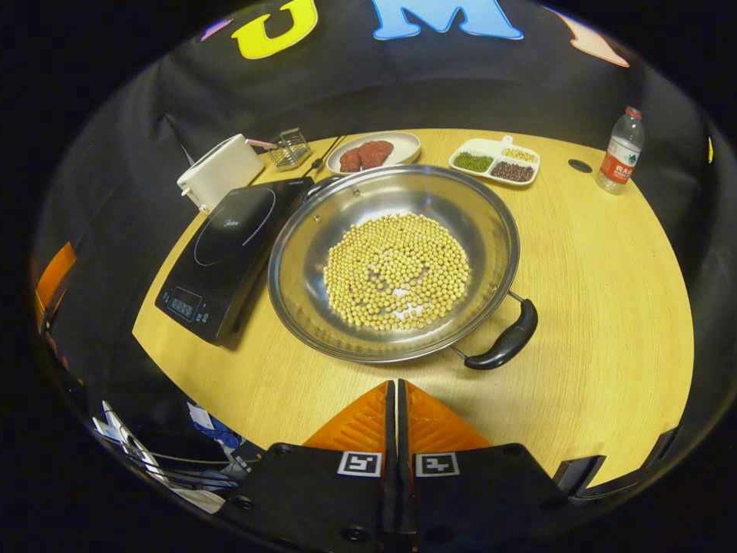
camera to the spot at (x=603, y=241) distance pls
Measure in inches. Approximately 9.1 inches.
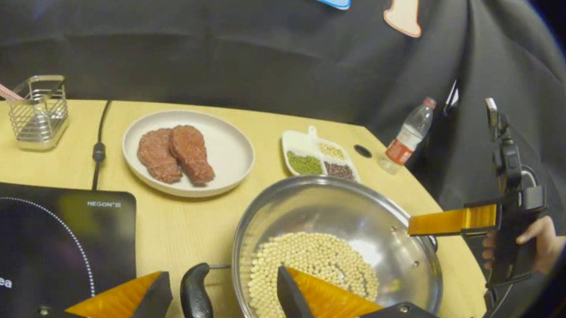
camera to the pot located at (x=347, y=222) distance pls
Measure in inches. Approximately 12.8 inches.
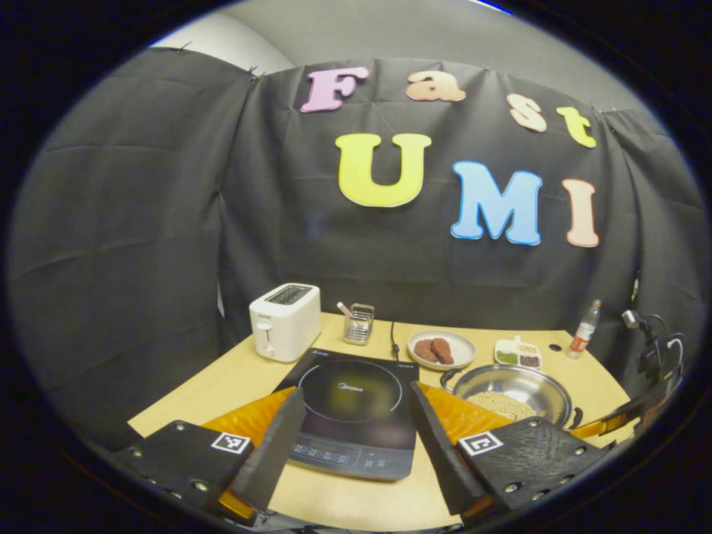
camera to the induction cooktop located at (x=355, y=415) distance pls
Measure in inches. Approximately 14.0 inches.
